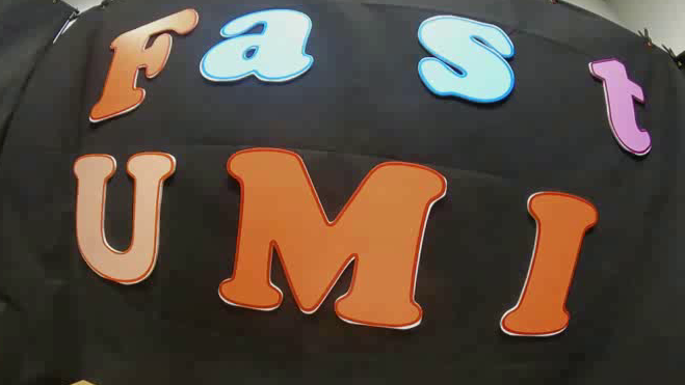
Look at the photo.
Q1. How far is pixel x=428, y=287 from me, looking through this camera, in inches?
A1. Close to 19.8 in.

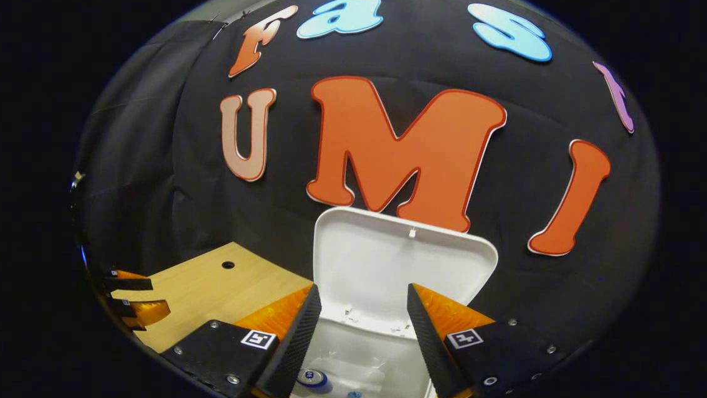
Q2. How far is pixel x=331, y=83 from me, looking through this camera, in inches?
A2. Close to 12.0 in.

